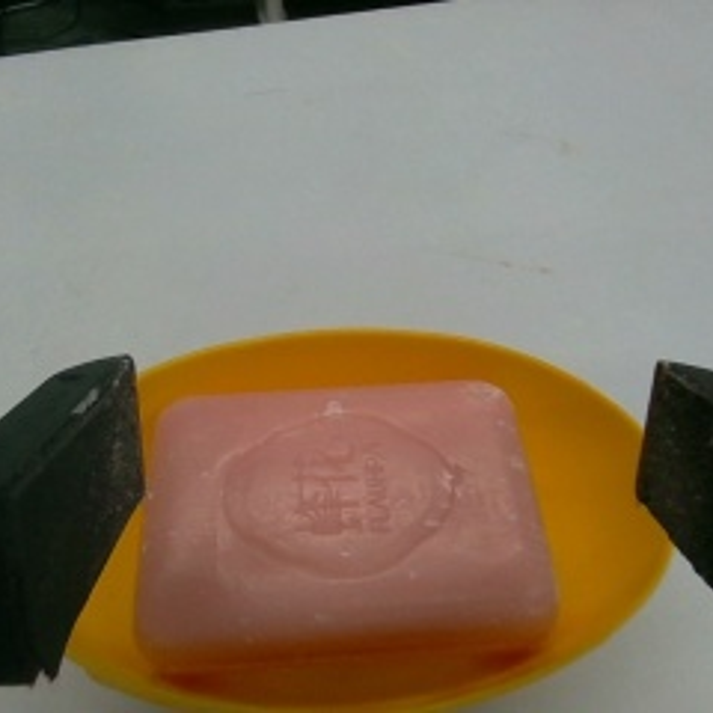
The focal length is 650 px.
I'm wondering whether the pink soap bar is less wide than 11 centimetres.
Yep
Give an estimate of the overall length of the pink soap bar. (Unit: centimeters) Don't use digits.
Seven centimetres
